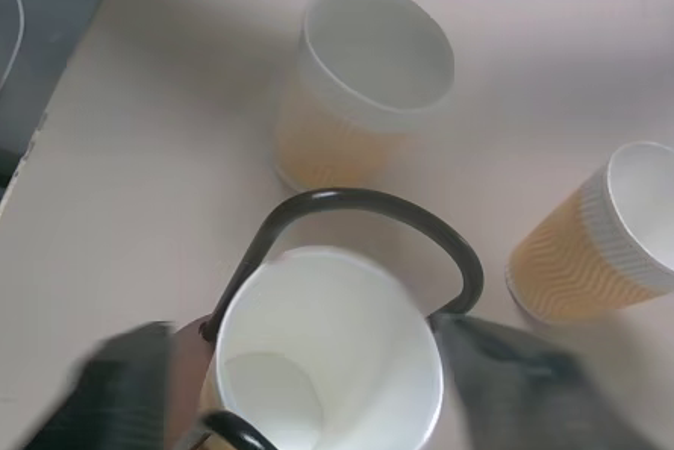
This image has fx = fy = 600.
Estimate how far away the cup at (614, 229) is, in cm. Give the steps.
Real size ≈ 6.6 cm
Opposite edges: (597, 173), (636, 302)
Size in pixels = sqrt((636 - 597)^2 + (302 - 173)^2) = 135 px
Distance = focal length * real size / size in pixels = 600 * 6.6 / 135 = 29.3 cm
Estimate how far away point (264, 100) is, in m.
0.344
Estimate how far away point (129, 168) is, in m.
0.300
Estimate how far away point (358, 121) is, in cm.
26.4
